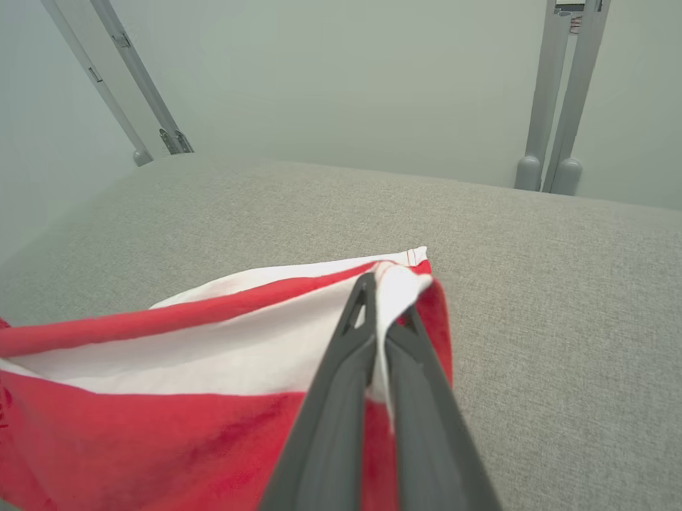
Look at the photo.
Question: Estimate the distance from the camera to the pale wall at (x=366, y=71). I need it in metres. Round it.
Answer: 0.67 m

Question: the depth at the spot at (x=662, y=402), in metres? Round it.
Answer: 0.19 m

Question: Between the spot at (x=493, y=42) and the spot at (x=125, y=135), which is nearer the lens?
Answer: the spot at (x=493, y=42)

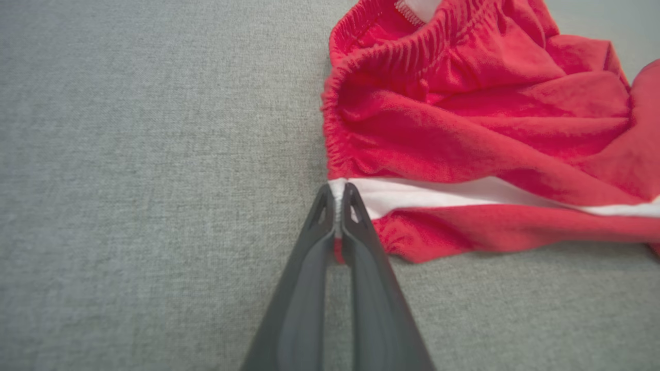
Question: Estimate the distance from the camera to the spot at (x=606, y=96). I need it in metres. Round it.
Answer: 0.13 m

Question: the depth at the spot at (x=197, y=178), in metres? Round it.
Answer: 0.11 m

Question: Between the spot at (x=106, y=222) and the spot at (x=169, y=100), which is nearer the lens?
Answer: the spot at (x=106, y=222)

